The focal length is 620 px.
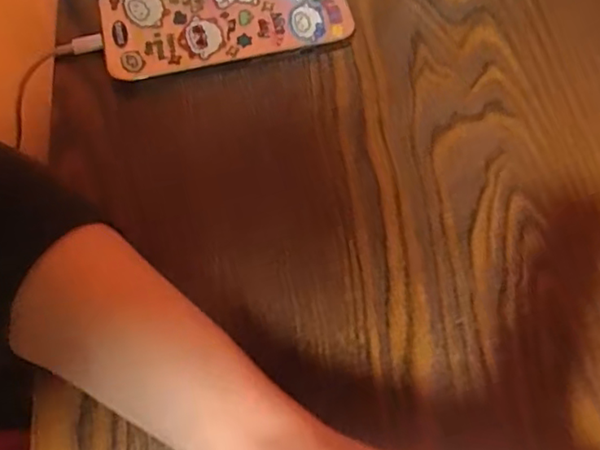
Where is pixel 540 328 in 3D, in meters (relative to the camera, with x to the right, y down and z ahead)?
(0.113, 0.047, 0.303)

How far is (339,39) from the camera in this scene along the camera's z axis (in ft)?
1.180

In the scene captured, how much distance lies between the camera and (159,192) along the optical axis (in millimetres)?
326

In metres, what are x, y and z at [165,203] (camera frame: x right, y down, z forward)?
(-0.072, -0.012, 0.325)

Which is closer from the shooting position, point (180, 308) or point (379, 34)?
point (180, 308)

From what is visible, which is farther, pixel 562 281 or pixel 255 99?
pixel 255 99

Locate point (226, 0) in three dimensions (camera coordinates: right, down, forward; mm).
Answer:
(-45, -138, 364)

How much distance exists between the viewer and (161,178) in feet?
1.081

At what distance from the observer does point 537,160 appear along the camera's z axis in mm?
341

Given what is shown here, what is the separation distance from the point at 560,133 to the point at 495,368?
0.141 m

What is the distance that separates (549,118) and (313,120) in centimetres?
13.4

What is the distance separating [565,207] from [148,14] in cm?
26.0

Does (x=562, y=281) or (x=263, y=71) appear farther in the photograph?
(x=263, y=71)

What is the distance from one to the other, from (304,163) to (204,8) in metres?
0.118

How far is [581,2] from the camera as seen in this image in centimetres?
38.5

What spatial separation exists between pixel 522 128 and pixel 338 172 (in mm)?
108

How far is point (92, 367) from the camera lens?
242mm

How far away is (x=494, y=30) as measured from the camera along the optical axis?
37.5 centimetres

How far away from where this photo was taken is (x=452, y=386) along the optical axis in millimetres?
291

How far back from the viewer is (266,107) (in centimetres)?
34.6

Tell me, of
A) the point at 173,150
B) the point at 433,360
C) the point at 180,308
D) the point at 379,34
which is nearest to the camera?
the point at 180,308

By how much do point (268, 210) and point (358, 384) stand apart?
96mm

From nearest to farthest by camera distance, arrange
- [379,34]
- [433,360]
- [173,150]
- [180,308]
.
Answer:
[180,308] → [433,360] → [173,150] → [379,34]
